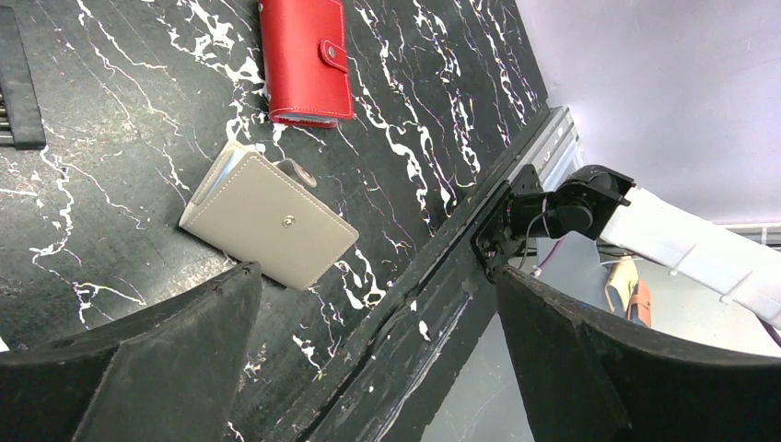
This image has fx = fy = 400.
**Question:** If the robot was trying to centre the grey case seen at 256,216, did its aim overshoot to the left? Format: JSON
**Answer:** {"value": "no"}

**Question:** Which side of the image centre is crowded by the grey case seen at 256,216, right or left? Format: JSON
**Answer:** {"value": "left"}

